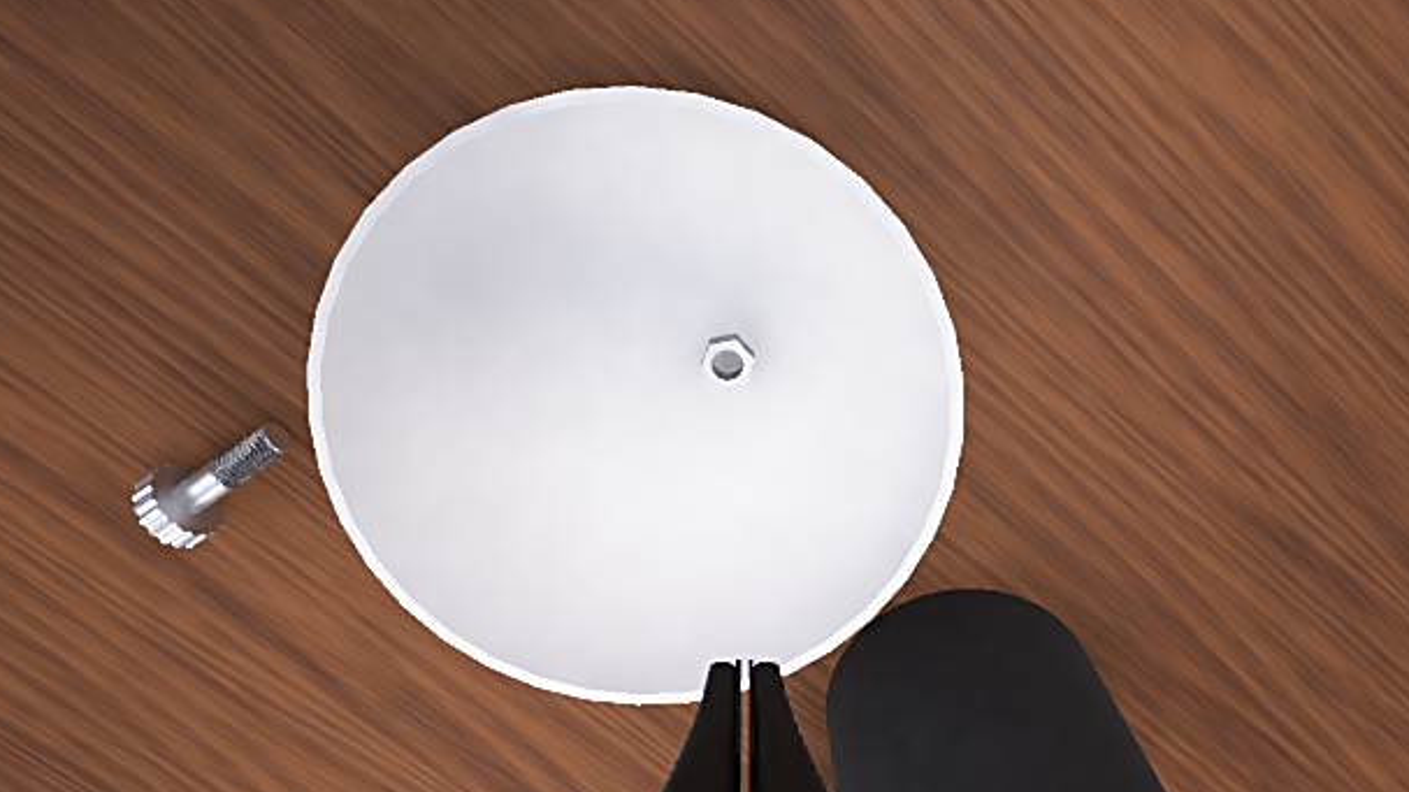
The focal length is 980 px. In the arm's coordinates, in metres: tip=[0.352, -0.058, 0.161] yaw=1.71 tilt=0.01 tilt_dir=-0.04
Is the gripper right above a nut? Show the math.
Nut: pixel (730, 377)
Going straight down, the gripper lands at: (744, 359)
Gap right in the image ≈ -0.004 m
Gap up in the image ≈ -0.006 m
Image right, in the arm's axes = (cos(yaw), sin(yaw)) = (cos(1.71), sin(1.71)) = (-0.139, 0.990)
Image up, in the arm's axes = (-sin(yaw), cos(yaw)) = (-0.990, -0.139)
Move = gap right × image right + gap up × image up = -0.004 × (-0.139, 0.990) + (-0.006) × (-0.990, -0.139) = (0.006, -0.003) m
Target = tip + move = (0.352, -0.058) + (0.006, -0.003) = (0.358, -0.061) m
Length of the move = √(0.006² + (-0.003)²) = 0.007 m
Lined up (within 0.02 m)? 0.007 < 0.02, so yes
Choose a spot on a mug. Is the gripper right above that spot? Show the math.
Mug: pixel (987, 739)
Going straight down, the gripper lands at: (744, 359)
Gap right in the image ≈ 0.057 m
Gap up in the image ≈ -0.077 m
Image right, in the arm's axes = (cos(yaw), sin(yaw)) = (cos(1.71), sin(1.71)) = (-0.139, 0.990)
Image up, in the arm's axes = (-sin(yaw), cos(yaw)) = (-0.990, -0.139)
Move = gap right × image right + gap up × image up = 0.057 × (-0.139, 0.990) + (-0.077) × (-0.990, -0.139) = (0.068, 0.067) m
Target = tip + move = (0.352, -0.058) + (0.068, 0.067) = (0.420, 0.009) m
Length of the move = √(0.068² + 0.067²) = 0.095 m
Lined up (within 0.02 m)? 0.095 ≥ 0.02, so no
